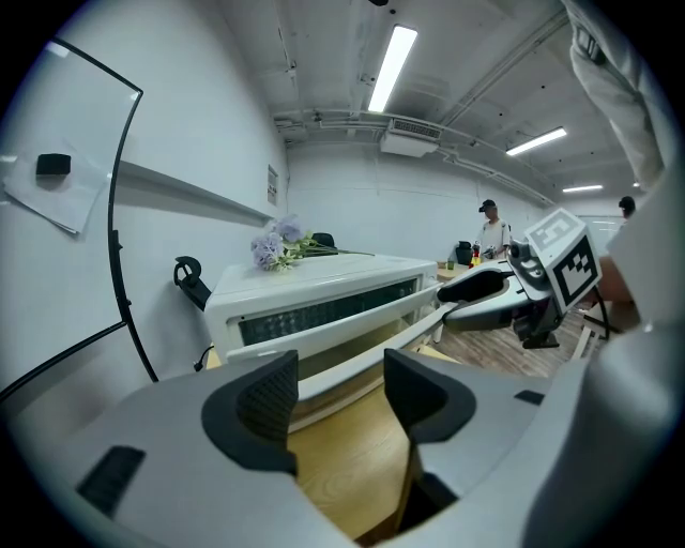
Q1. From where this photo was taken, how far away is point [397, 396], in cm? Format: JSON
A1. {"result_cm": 8.7}

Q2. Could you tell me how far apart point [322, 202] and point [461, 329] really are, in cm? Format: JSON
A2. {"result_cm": 319.3}

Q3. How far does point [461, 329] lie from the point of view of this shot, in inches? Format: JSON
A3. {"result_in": 6.1}

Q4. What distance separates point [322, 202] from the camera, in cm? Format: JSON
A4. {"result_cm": 297.7}

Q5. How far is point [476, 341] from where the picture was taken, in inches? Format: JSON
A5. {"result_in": 57.2}

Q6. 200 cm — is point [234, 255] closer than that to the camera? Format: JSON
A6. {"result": true}

